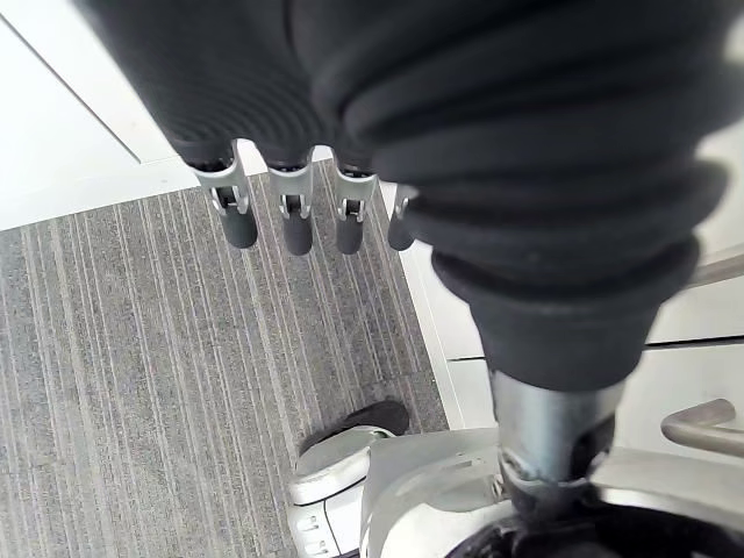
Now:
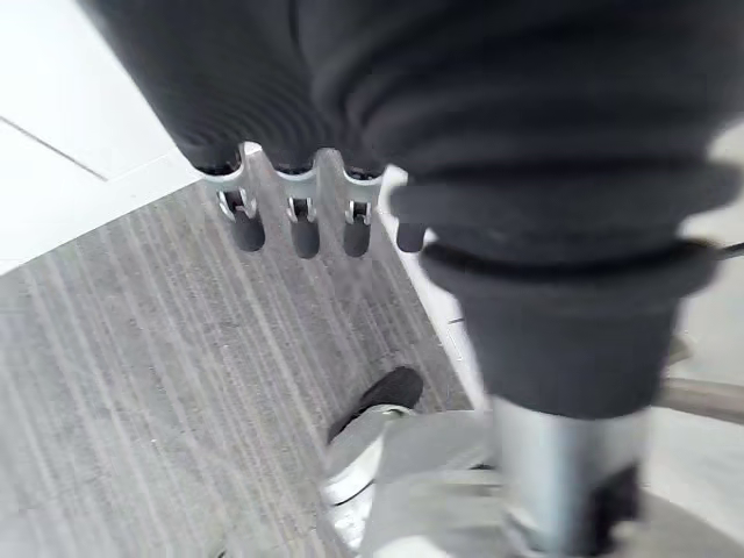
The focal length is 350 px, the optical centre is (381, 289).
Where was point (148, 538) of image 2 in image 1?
[90, 539]
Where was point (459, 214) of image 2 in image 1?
on the gripper
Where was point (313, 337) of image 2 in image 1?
[310, 352]
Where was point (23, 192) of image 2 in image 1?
[53, 155]
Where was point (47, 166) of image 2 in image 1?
[86, 136]
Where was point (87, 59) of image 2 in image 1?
hidden
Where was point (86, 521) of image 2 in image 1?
[26, 509]
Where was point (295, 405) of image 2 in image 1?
[279, 418]
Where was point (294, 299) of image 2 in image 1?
[299, 311]
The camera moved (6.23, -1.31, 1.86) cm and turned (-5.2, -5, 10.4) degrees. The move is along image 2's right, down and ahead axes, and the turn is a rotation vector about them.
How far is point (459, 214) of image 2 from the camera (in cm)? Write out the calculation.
Same point in image 1: it moves with the camera, so can't triangulate
Depth ≈ 6.2 cm
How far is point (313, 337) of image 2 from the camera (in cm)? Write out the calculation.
Same point in image 1: (310, 352)
Lens distortion: small
With the camera's turn undone = (310, 352) rotated by (5.2, 5, -10.4) degrees = (351, 328)
Parallax in x = 351 - 313 = 38 px
Pixels from centre = 351 - 381 = -30 px
Depth = (focal length * move right - pixels from centre * move ahead) / parallax = (350 * 6.23 - (-30) * 1.86) / 38 = (2180.5 - (-55.8)) / 38 = 2236.3 / 38 = 58.9 cm
